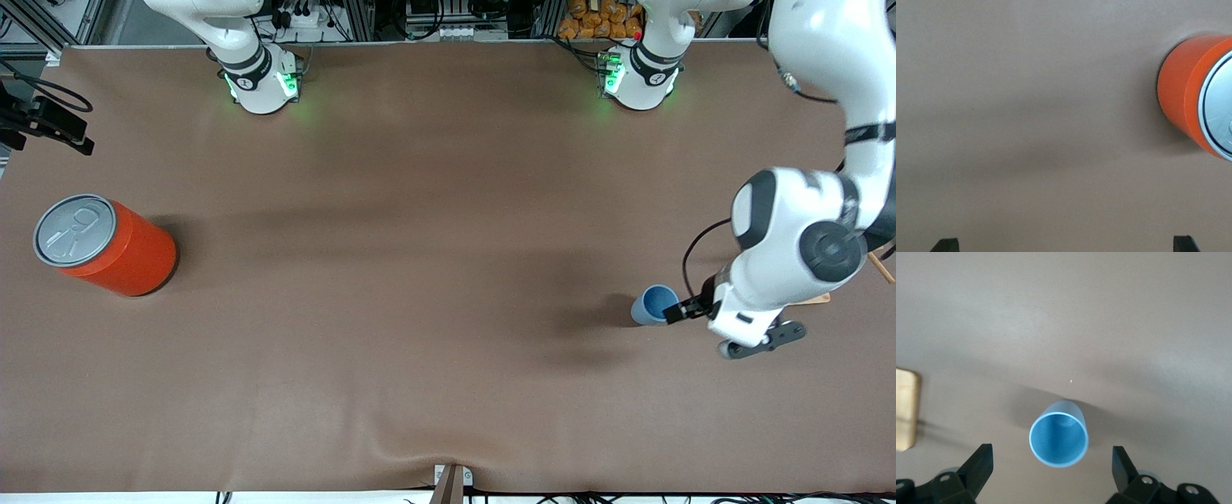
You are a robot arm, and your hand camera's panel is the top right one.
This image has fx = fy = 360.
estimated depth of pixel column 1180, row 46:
60 cm
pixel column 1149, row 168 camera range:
68 cm
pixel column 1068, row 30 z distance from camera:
63 cm
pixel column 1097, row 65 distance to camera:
64 cm
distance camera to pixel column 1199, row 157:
67 cm
